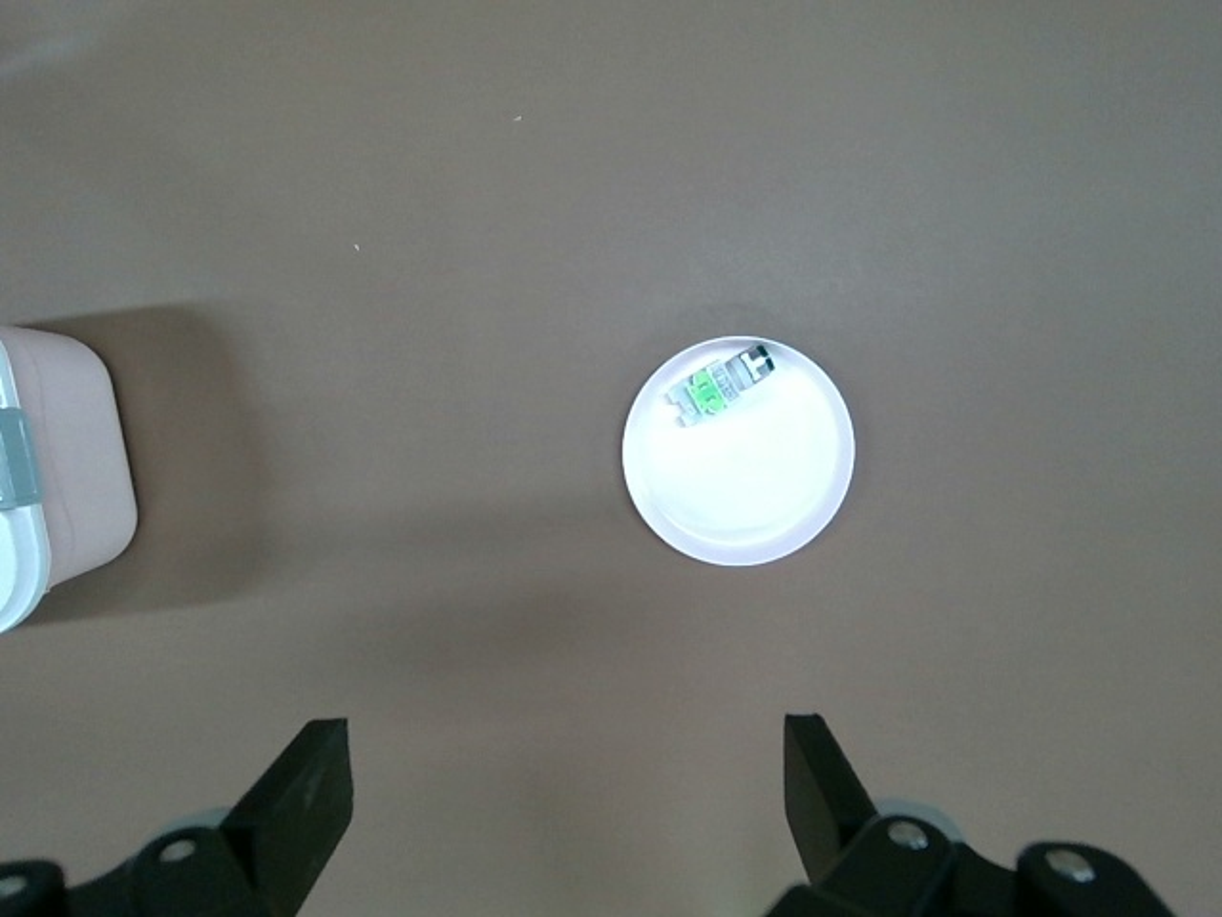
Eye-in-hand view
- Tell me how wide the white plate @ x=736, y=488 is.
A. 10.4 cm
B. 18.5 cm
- B
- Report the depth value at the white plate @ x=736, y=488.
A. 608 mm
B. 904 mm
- A
